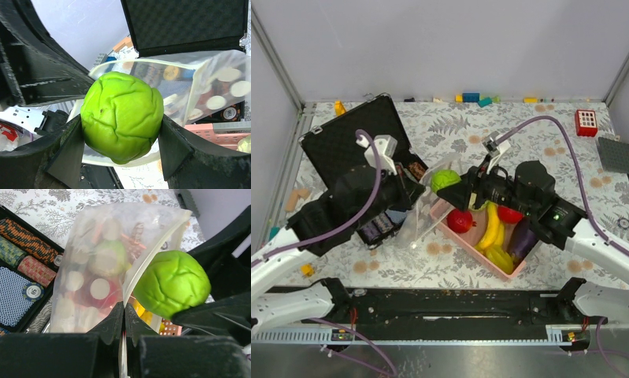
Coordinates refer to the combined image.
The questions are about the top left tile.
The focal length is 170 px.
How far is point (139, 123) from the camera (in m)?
0.109
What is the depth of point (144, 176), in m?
0.399
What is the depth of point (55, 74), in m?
0.169
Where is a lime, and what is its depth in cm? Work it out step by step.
Pixel: (123, 114)
Edges: (84, 97), (157, 138)
Size in pixels = sqrt((157 - 84)^2 + (138 - 97)^2) = 84 px
True size: about 5.8 cm
Distance from the camera = focal length * true size / size in pixels = 170 * 5.8 / 84 = 11.7 cm
